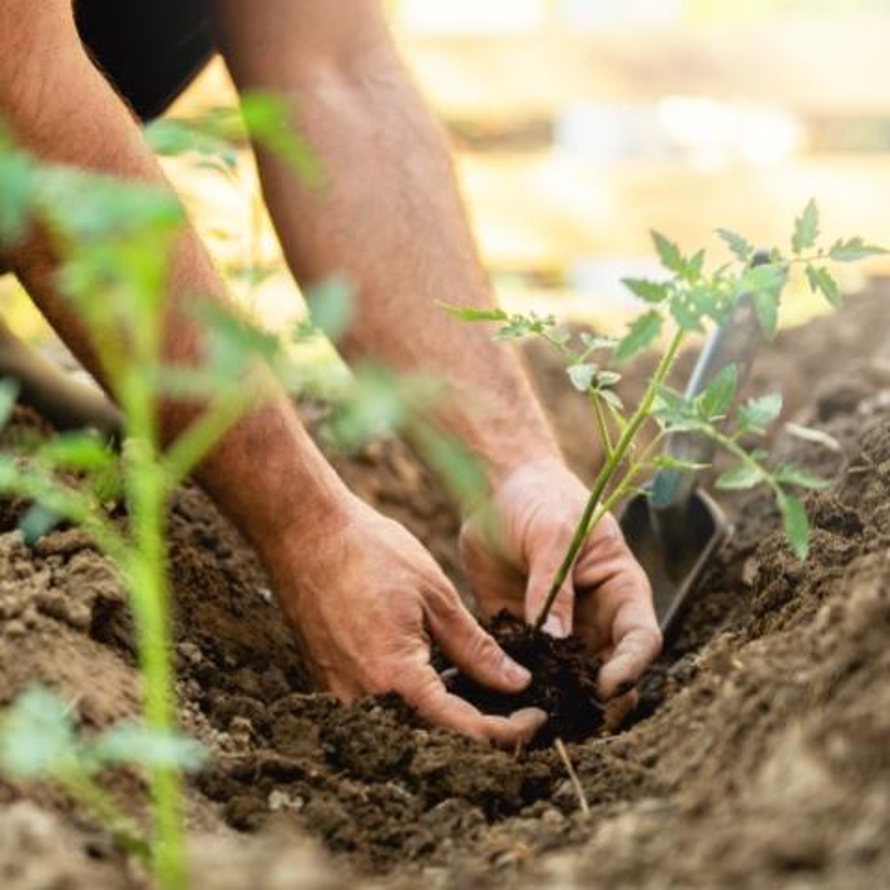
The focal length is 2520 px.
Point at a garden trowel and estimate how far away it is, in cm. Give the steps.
Pixel: (679, 495)
Opposite edges: (664, 633), (742, 295)
Size in the image = √((742 − 664)² + (633 − 295)²) = 347 px
True size ≈ 20.8 cm
Depth = focal length × true size / size in the image = 2520 × 20.8 / 347 = 151.1 cm
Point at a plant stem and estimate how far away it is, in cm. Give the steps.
Pixel: (152, 575)
Opposite edges: (141, 264), (164, 887)
Size in the image = √((164 − 141)² + (887 − 264)²) = 623 px
True size ≈ 24.0 cm
Depth = focal length × true size / size in the image = 2520 × 24.0 / 623 = 97.1 cm
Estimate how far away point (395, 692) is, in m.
1.26
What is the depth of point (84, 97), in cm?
124.7
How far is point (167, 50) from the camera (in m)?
1.63
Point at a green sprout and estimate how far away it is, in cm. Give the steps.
Pixel: (661, 401)
Opposite edges: (534, 623), (816, 208)
Size in the image = √((816 − 534)² + (623 − 208)²) = 502 px
True size ≈ 23.9 cm
Depth = focal length × true size / size in the image = 2520 × 23.9 / 502 = 120.0 cm
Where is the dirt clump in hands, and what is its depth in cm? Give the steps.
Pixel: (547, 683)
Opposite edges: (486, 629), (601, 718)
Size in the image = √((601 − 486)² + (718 − 629)²) = 145 px
True size ≈ 7.5 cm
Depth = focal length × true size / size in the image = 2520 × 7.5 / 145 = 130.3 cm
